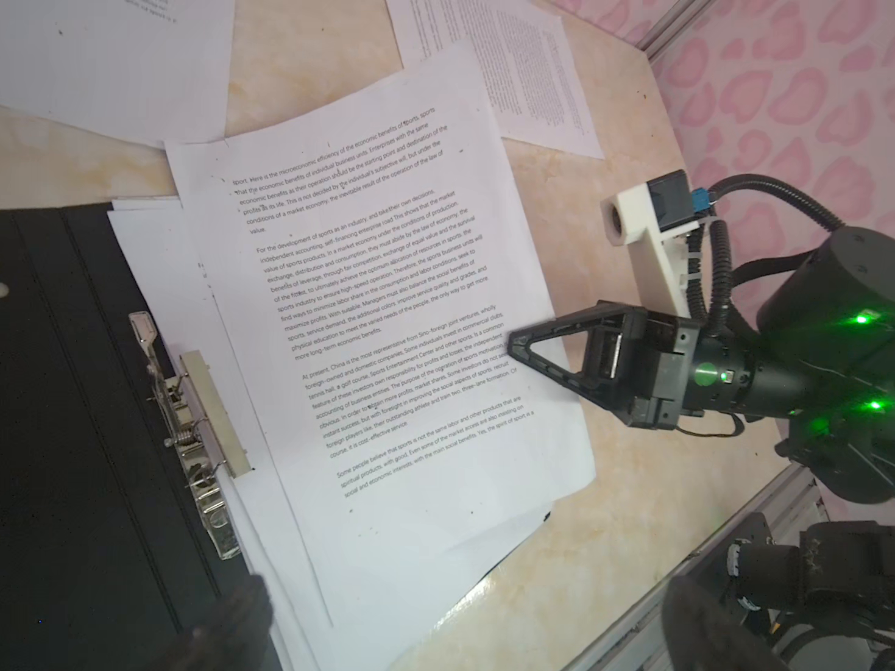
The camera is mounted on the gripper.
Query: Hit the metal clip sideways toward the nearest side edge of the frame. Which way is that, right or left?
A) right B) left
Result: B)
Query: In the camera image, if the gripper moves a little to the right, is it moving away from or toward the metal clip?
A) away from B) toward
Result: A)
